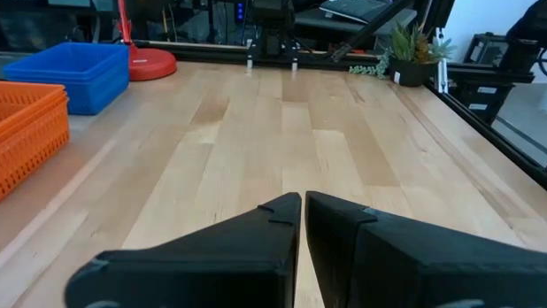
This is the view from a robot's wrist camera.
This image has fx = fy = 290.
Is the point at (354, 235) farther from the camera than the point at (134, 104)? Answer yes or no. No.
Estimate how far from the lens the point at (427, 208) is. The range from the camera to the point at (427, 208) is 30.2 cm.
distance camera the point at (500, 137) The z-distance from the camera to the point at (500, 137) is 43.9 cm.
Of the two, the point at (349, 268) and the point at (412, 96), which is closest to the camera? Between the point at (349, 268) and the point at (412, 96), the one more in the foreground is the point at (349, 268).
